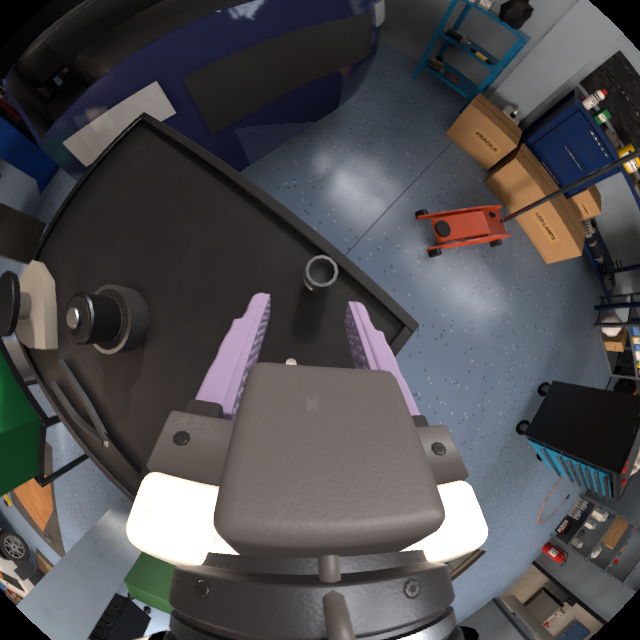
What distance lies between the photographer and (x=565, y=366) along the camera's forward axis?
1.419 meters

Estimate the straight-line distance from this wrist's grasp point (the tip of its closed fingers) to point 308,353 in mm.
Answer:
87

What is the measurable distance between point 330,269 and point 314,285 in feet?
0.082

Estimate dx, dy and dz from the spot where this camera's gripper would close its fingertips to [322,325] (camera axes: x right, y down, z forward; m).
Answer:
(0.010, 0.013, 0.079)

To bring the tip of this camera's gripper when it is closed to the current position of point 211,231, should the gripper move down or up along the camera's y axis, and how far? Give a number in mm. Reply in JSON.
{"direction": "up", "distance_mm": 86}

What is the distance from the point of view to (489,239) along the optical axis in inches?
48.74

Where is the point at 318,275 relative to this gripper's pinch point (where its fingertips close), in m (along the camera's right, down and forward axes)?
(0.007, -0.033, 0.056)

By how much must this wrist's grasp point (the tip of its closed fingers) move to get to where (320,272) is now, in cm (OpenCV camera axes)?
(0.8, -3.5, 5.6)

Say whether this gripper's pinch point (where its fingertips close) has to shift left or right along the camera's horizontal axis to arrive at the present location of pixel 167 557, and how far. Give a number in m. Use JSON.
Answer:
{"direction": "left", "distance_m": 0.021}

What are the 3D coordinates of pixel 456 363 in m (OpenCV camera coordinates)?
(0.793, 0.253, 1.301)

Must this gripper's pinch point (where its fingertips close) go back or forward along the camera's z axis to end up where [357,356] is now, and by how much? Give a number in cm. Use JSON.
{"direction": "back", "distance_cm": 4.2}

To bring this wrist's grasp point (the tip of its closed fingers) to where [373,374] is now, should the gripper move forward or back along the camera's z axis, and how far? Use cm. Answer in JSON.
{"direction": "back", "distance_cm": 11.8}

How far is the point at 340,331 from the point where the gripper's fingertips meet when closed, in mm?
87

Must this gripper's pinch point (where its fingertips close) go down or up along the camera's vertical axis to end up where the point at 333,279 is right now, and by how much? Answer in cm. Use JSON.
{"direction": "up", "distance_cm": 2.7}

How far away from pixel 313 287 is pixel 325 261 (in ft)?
0.084

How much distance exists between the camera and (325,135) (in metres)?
1.271

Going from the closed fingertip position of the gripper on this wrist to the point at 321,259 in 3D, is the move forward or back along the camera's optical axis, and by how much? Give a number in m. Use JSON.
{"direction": "forward", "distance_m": 0.047}

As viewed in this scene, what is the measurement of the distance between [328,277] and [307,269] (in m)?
0.024

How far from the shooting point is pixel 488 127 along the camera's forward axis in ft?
3.443

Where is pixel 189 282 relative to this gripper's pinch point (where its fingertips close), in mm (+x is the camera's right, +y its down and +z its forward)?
(-128, -31, 67)
